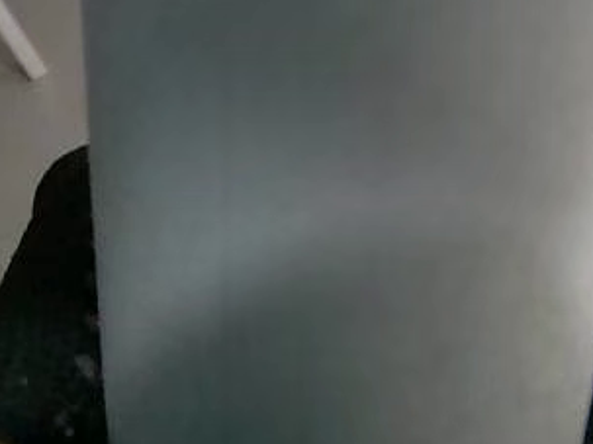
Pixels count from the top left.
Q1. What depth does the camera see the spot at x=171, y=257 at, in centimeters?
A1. That's 5.7 cm.

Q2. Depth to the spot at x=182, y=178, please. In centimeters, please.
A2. Approximately 5.8 cm.

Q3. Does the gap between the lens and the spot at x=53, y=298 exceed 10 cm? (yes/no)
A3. No

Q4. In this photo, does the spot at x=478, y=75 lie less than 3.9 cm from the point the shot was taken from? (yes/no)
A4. No

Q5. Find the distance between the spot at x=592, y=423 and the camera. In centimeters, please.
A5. Estimated at 6.4 cm.

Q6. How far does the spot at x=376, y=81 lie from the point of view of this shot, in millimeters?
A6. Approximately 58 mm.

